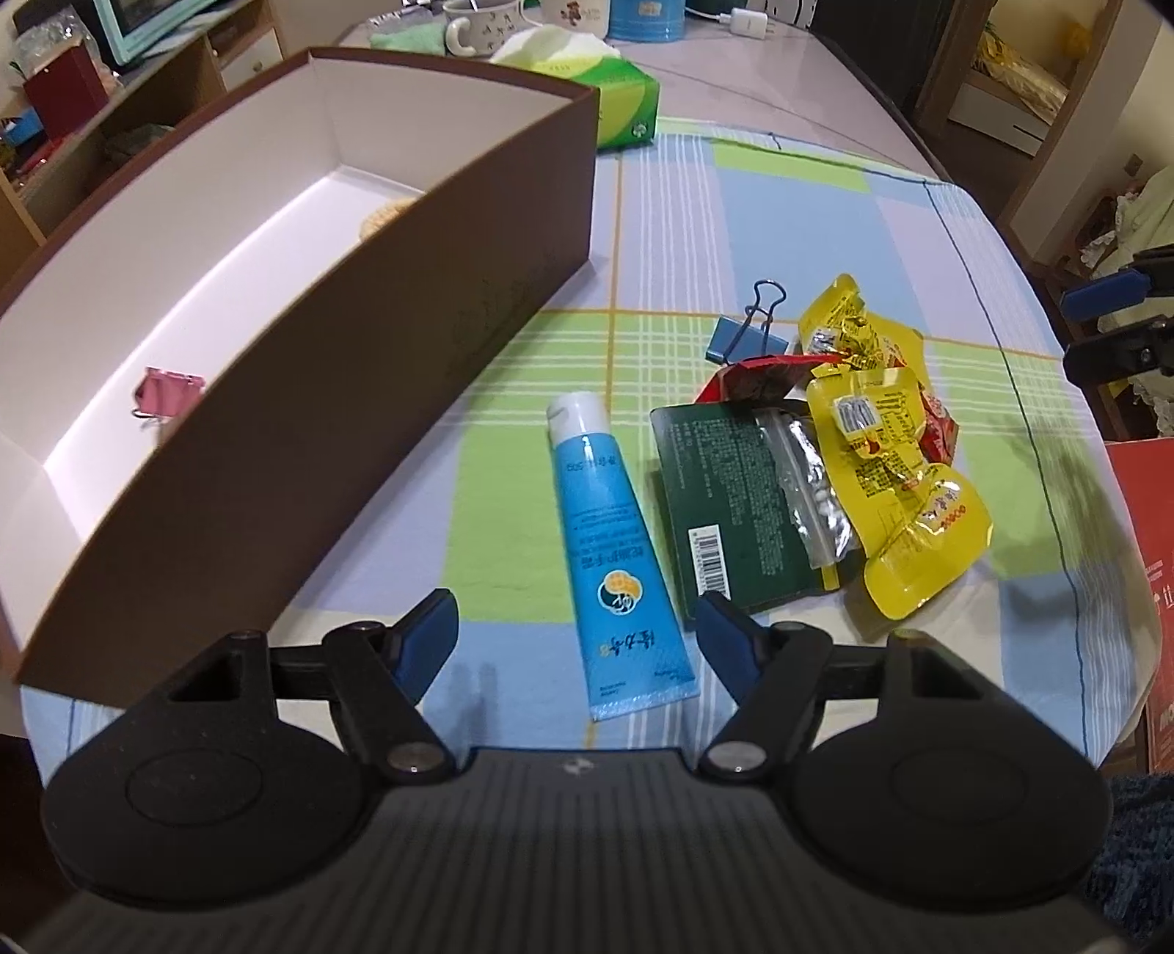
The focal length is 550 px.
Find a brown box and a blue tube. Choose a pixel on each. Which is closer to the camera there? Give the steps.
Brown box: pixel (218, 260), depth ≈ 31.9 cm
Blue tube: pixel (637, 667), depth ≈ 21.2 cm
Depths: 21.2 < 31.9
Closer to the camera: blue tube
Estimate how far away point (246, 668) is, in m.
0.073
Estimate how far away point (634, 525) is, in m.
0.226
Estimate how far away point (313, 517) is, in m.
0.213
